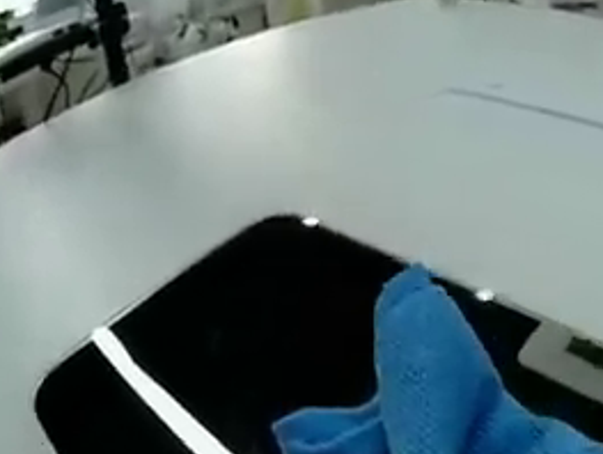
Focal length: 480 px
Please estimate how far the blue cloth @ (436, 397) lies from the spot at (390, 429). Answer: I get 1.4 centimetres.
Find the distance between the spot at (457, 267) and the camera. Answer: I'd estimate 20.6 centimetres.
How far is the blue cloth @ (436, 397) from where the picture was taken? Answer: Estimated at 11.2 centimetres.
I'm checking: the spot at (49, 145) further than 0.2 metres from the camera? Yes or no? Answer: yes
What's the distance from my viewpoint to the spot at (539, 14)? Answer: Around 75.9 centimetres.
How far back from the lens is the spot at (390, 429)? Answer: Somewhere near 11.2 centimetres.
